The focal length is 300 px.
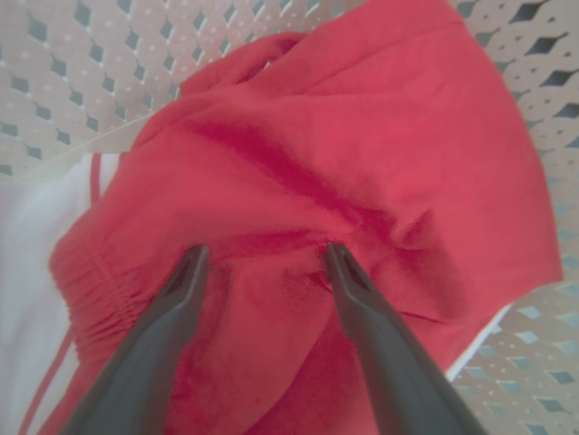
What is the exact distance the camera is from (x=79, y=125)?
0.132 metres

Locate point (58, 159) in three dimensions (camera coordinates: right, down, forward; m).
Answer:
(-0.115, -0.029, 0.139)

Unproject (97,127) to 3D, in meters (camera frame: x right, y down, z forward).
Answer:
(-0.095, -0.045, 0.140)

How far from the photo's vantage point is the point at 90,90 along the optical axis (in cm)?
12.2

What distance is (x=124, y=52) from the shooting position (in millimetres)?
116

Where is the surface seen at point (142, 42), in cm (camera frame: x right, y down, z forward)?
(-5.9, -7.1, 11.7)

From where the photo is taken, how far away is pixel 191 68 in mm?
145

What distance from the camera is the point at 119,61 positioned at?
11.9 centimetres

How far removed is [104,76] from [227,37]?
58 millimetres

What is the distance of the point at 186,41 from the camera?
0.423 feet

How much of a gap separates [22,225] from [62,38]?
86 mm

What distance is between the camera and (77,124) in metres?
0.131

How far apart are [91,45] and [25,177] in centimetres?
7.6

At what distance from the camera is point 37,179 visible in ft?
0.447

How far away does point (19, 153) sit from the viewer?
4.82 inches
